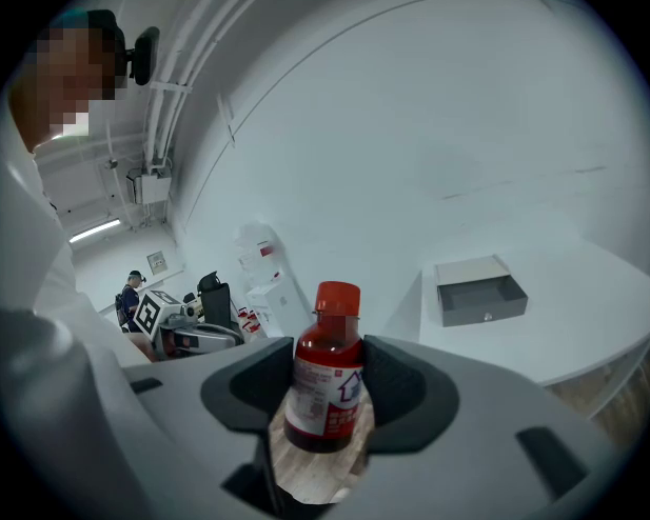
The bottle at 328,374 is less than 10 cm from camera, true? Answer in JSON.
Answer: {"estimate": true}
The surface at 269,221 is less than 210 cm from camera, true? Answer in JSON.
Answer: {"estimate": true}
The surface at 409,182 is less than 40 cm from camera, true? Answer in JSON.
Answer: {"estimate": false}
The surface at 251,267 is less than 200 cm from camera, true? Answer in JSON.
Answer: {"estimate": true}
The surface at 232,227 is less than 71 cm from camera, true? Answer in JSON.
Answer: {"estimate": false}
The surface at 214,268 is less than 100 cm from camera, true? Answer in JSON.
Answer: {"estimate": false}
